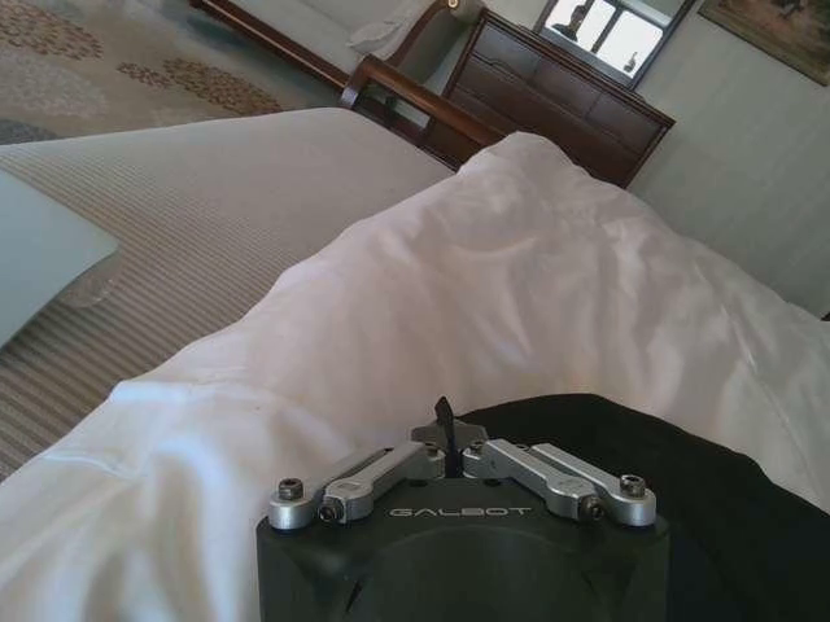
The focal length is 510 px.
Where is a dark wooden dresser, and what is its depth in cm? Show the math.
Location: (514, 80)
Endpoints: (463, 52), (646, 157)
Span in pixels = √((646 − 463)² + (157 − 52)²) = 211 px
True span ≈ 113.7 cm
Distance = focal length × true span ÷ span in pixels = 510 × 113.7 ÷ 211 = 274.8 cm
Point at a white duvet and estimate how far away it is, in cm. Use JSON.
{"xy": [523, 279], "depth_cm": 50.8}
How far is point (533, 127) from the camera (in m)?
2.816
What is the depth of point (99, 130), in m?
1.657
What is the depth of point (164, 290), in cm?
52.3
